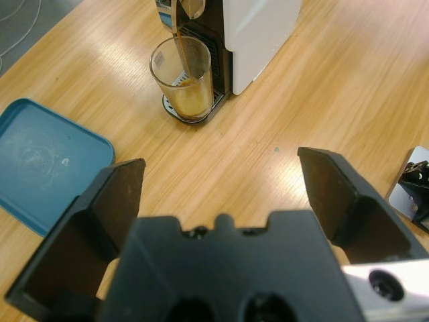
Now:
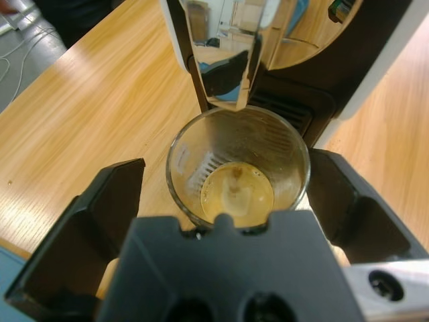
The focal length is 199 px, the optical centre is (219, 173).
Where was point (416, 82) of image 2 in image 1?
[338, 48]
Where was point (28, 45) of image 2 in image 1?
out of view
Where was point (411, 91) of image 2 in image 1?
[331, 54]
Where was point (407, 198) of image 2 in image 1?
[295, 118]
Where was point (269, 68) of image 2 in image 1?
[190, 19]
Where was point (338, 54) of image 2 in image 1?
[212, 16]
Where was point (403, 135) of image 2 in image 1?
[309, 82]
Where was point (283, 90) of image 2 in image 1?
[202, 31]
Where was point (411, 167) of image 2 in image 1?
[306, 102]
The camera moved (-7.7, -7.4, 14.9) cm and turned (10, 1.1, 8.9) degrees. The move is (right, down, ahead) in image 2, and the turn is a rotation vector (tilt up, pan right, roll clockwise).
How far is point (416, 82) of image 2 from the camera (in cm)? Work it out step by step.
In image 1: (338, 48)
Lens distortion: too large to triangulate
Depth by eye ≈ 24.6 cm
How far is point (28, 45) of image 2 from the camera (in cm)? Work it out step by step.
In image 1: out of view, so can't triangulate
Depth by eye ≈ 165.0 cm
